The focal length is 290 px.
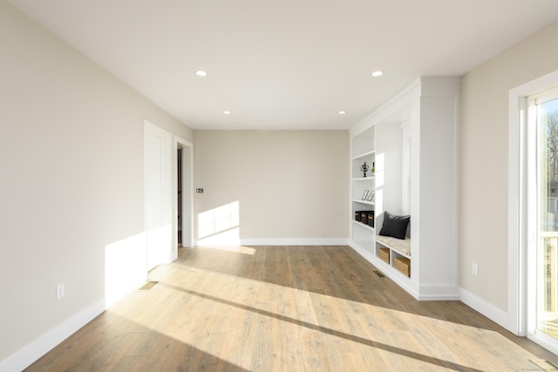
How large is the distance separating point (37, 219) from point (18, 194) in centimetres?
24

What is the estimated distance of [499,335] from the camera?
2.49m

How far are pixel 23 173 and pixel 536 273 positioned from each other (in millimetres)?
4089

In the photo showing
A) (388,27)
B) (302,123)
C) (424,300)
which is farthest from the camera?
(302,123)

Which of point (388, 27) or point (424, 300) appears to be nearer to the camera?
point (388, 27)

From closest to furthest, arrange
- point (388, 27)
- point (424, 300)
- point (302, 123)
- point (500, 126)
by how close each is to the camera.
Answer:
point (388, 27), point (500, 126), point (424, 300), point (302, 123)

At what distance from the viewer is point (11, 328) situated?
6.25ft

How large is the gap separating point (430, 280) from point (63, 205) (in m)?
3.72

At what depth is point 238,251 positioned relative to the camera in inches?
225

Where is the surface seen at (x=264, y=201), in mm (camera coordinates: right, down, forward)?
(-310, 338, 6246)

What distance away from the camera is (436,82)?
3262 millimetres

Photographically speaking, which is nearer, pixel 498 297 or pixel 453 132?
pixel 498 297

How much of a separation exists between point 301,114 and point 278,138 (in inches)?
55.2

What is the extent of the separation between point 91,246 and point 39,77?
1.51m

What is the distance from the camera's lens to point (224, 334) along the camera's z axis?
8.21 ft

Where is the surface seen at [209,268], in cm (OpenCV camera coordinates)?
(-108, 129, 452)

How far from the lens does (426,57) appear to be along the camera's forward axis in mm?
2768

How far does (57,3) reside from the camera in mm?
1905

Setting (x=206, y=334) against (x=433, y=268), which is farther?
(x=433, y=268)

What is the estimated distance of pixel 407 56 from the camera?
2.73 metres

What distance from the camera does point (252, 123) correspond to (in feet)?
18.4

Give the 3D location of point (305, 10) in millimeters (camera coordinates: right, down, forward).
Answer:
(182, -1208, 1990)

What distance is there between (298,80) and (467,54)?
65.2 inches
